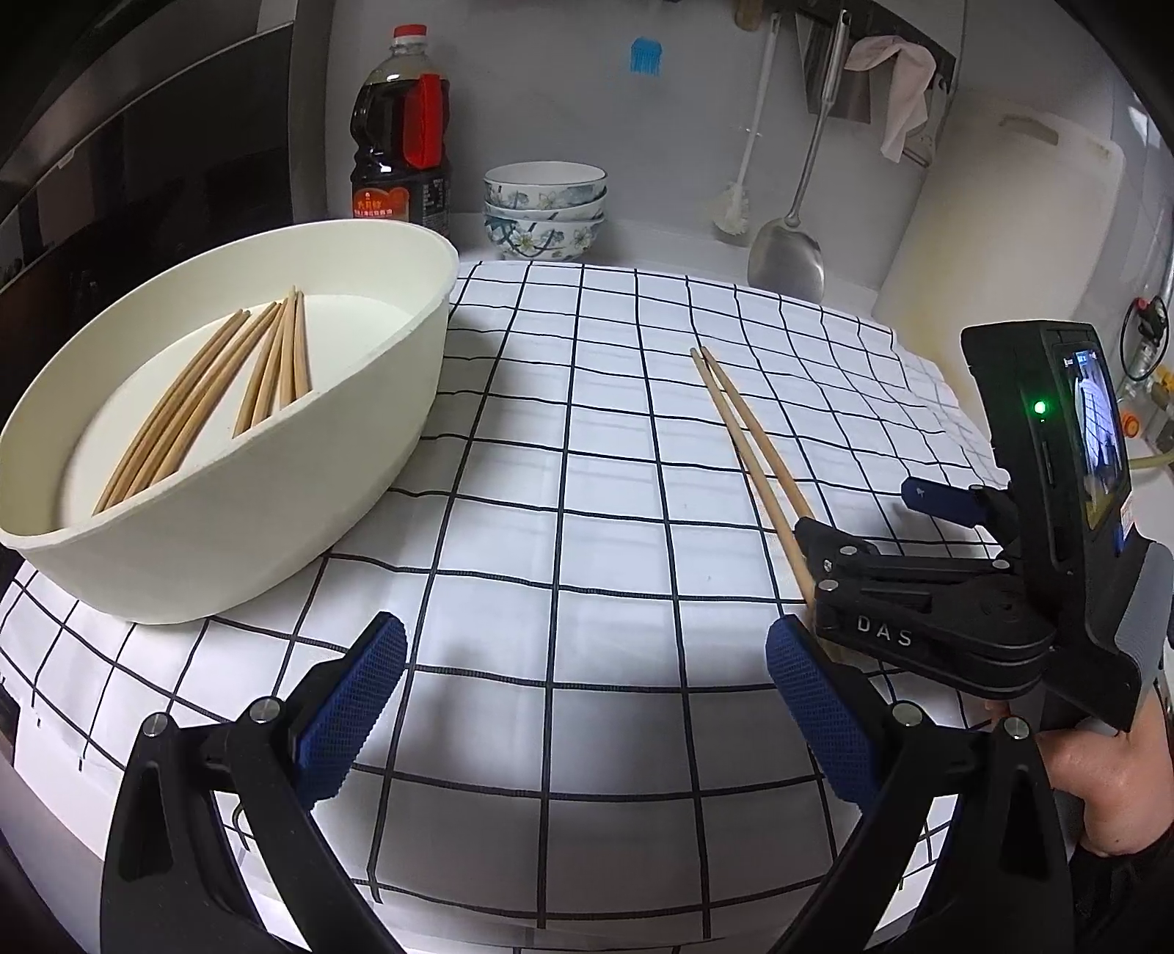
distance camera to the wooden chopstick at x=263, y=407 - 17.5 cm
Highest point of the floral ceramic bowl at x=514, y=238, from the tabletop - 5.3 cm
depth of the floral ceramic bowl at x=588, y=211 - 34.8 cm
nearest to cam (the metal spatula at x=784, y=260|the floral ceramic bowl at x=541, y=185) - the floral ceramic bowl
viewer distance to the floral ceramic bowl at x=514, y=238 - 35.3 cm
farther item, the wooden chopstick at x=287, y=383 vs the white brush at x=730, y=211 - the white brush
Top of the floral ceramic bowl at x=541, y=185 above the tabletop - 9.9 cm
